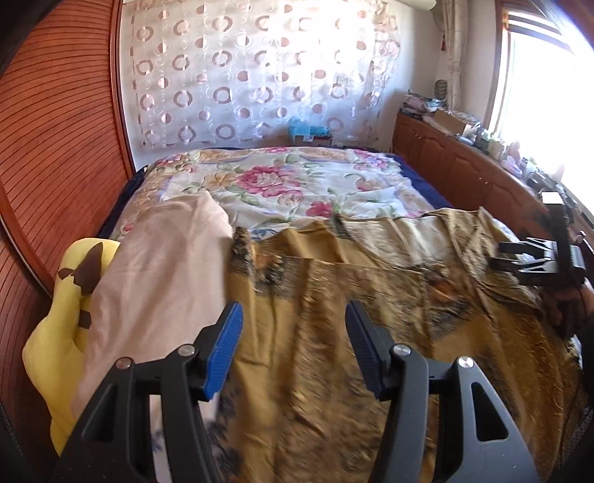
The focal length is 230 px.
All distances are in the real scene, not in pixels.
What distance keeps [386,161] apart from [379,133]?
3.035 feet

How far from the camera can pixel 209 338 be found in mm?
82

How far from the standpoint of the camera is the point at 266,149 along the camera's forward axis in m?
1.152

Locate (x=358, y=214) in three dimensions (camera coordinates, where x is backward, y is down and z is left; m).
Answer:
(-0.757, -0.110, -0.218)

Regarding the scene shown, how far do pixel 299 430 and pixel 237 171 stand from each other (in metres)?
1.013

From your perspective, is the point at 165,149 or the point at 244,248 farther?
the point at 165,149

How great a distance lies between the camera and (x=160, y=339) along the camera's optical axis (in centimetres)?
13.2

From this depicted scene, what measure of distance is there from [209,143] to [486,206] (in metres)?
2.124

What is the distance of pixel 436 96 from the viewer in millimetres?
1587

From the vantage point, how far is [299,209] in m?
0.773

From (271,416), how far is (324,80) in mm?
2026

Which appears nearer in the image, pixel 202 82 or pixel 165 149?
pixel 202 82

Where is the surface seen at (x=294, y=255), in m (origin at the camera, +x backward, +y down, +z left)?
(-0.231, 0.009, 0.001)

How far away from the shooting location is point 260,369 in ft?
0.474

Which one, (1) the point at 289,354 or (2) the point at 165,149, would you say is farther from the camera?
(2) the point at 165,149

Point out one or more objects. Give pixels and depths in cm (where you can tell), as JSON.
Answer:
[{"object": "yellow plush toy", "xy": [63, 334]}, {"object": "mustard-gold shirt", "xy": [334, 316], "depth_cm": 18.4}, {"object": "floral bedspread", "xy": [297, 182], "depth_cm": 93.4}, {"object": "pale pink garment", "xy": [160, 268], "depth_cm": 17.6}]

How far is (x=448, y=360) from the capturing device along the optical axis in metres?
0.150

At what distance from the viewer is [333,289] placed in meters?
0.203
